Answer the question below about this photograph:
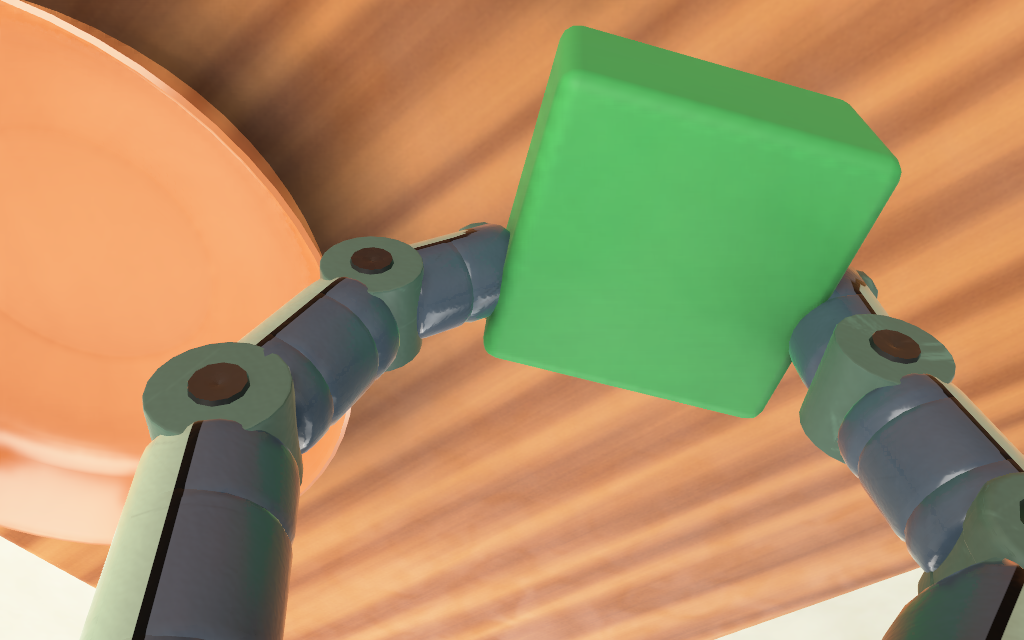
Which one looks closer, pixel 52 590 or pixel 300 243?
pixel 300 243

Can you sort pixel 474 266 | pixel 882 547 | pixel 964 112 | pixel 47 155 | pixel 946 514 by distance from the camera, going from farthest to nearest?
pixel 882 547 → pixel 47 155 → pixel 964 112 → pixel 474 266 → pixel 946 514

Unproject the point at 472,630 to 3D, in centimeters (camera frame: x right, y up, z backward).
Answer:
(-2.6, -20.3, -50.2)

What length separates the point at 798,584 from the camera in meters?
0.452

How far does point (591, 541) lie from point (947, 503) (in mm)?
393

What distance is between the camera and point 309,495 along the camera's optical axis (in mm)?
429

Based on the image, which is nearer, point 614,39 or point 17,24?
point 614,39

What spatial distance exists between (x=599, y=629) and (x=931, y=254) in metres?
0.310

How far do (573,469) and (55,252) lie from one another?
26.2 cm

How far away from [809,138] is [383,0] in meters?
0.226

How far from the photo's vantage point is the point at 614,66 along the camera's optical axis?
0.075 metres

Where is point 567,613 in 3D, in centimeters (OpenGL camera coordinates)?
(3.5, -18.5, -48.4)

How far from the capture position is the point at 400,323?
7.9 centimetres

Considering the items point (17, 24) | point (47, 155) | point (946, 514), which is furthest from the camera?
point (47, 155)

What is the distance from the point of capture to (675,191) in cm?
7.6

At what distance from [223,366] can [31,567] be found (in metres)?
2.311

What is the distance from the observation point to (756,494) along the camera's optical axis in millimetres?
407

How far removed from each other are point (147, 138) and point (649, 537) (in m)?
0.321

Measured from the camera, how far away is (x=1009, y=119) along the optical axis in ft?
0.911

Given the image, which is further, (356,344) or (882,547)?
(882,547)

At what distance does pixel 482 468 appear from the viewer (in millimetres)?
407

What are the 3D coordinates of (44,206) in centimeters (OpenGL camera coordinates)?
(-19.2, 4.7, -31.6)

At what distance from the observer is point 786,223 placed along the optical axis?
0.077 meters
